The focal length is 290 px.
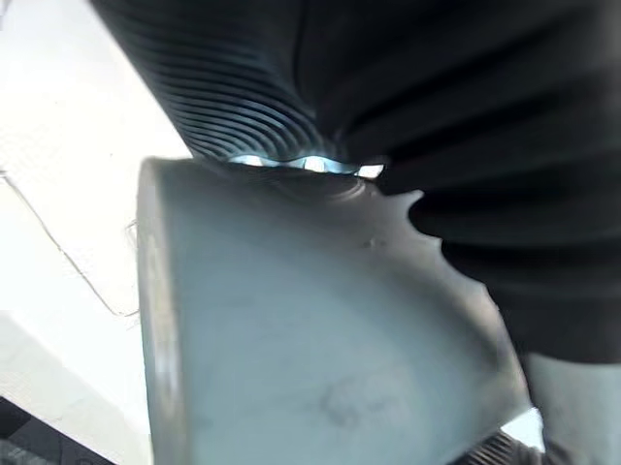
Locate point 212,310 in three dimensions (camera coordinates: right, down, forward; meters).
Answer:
(-0.018, 0.012, 0.049)

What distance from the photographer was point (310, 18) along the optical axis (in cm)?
4.4

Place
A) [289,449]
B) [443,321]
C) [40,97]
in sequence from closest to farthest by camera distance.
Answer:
[289,449] < [443,321] < [40,97]

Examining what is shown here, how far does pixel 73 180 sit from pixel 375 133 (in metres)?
0.791

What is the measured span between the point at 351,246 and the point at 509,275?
2.9 cm

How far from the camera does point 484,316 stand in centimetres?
6.7

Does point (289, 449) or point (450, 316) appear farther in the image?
point (450, 316)

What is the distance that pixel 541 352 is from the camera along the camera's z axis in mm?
56

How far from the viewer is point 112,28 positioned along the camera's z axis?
54 millimetres

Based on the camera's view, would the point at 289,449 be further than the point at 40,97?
No

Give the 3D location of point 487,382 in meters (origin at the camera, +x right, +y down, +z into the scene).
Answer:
(0.037, 0.031, 0.064)

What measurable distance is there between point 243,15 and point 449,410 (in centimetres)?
7.9

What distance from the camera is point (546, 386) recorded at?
5.9 cm

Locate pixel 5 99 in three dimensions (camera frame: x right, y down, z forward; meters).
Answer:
(-0.537, -0.243, 0.496)

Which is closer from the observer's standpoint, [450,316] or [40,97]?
[450,316]

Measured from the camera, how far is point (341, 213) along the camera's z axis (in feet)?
0.207

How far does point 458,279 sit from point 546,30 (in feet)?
0.157

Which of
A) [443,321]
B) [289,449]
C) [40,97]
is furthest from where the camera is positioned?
[40,97]

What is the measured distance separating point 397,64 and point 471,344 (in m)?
0.058

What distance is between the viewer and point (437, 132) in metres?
0.049

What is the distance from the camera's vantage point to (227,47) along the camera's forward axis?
0.174 ft

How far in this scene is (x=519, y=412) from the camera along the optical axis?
2.59 inches

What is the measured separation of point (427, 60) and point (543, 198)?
0.027 metres
